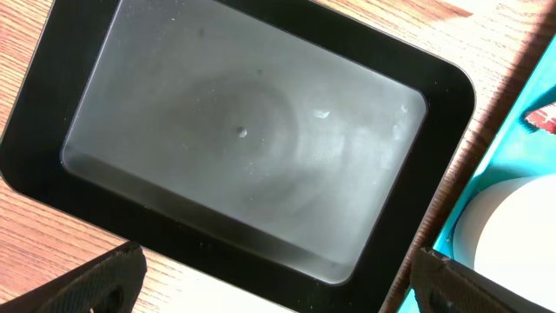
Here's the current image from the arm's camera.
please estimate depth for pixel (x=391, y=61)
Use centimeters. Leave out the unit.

19.7

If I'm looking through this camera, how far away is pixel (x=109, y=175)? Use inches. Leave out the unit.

8.9

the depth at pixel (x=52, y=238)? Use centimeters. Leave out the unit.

23.2

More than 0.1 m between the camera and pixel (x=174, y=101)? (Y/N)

Y

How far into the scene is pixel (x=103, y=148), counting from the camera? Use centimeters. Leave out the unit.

22.5

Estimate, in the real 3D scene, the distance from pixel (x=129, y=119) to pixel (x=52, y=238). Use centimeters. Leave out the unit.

12.0

